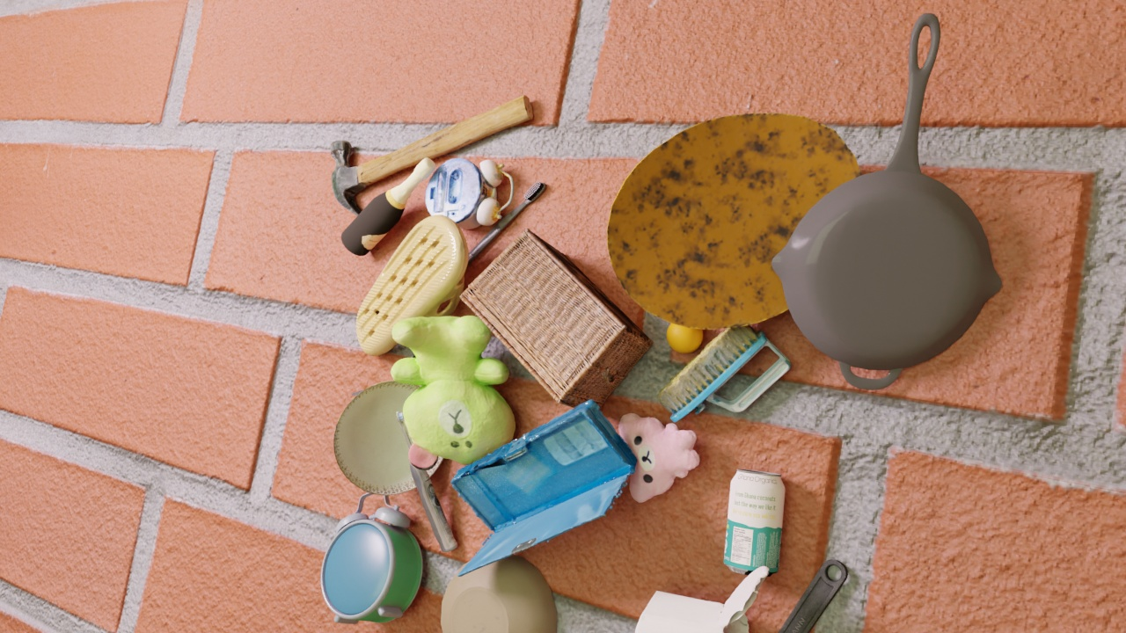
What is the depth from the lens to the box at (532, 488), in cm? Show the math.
Edges: (463, 567), (627, 479)
Actual size across the view ≈ 20.4 cm
Size in the image = sqrt((627 - 463)^2 + (567 - 479)^2) = 186 px
Focal length ≈ 810 px
Depth = focal length * actual size / size in the image = 810 * 20.4 / 186 = 88.8 cm
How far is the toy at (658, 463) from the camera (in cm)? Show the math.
Edges: (639, 415), (639, 502)
Actual size across the view ≈ 9.5 cm
Size in the image = 502 - 415 = 87 px
Depth = focal length * actual size / size in the image = 810 * 9.5 / 87 = 88.4 cm
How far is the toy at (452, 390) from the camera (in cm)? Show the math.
Edges: (465, 315), (464, 465)
Actual size across the view ≈ 18.3 cm
Size in the image = sqrt((465 - 464)^2 + (465 - 315)^2) = 150 px
Depth = focal length * actual size / size in the image = 810 * 18.3 / 150 = 98.8 cm
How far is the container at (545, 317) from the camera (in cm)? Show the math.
Edges: (494, 260), (618, 385)
Actual size across the view ≈ 20.4 cm
Size in the image = sqrt((618 - 494)^2 + (385 - 260)^2) = 176 px
Depth = focal length * actual size / size in the image = 810 * 20.4 / 176 = 93.9 cm
